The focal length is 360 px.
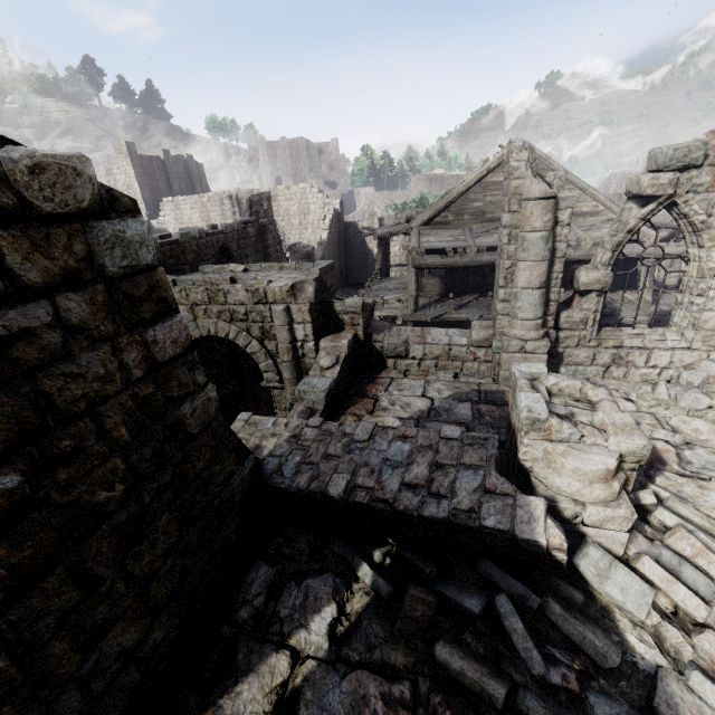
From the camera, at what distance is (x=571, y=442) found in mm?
4250

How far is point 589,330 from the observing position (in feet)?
28.0

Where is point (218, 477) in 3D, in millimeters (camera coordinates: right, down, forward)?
(-1761, 1521, 4527)

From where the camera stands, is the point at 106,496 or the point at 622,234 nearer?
the point at 106,496

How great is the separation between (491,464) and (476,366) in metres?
5.65

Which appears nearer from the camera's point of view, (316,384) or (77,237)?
(77,237)

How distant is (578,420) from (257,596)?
460 centimetres

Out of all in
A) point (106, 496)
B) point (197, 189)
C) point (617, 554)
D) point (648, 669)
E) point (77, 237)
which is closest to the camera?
point (77, 237)

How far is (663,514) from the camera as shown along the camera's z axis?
489cm

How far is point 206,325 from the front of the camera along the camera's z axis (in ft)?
32.6

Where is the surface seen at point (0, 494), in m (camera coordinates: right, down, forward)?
(-2.33, 0.89, 2.34)

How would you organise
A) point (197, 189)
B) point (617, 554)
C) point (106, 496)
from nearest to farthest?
point (106, 496), point (617, 554), point (197, 189)

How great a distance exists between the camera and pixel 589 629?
3.52 m

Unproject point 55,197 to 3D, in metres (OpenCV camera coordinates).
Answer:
(-2.15, -1.14, 2.55)

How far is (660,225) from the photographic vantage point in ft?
47.9

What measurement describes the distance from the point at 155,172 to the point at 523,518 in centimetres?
4538

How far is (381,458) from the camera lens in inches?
195

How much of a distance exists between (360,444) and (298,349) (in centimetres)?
479

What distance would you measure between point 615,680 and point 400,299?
14.8 metres

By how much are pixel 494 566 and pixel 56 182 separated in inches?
212

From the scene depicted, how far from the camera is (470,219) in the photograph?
15.8 meters

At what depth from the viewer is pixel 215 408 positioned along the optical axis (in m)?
4.37

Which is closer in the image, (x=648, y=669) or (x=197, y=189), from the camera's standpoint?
(x=648, y=669)
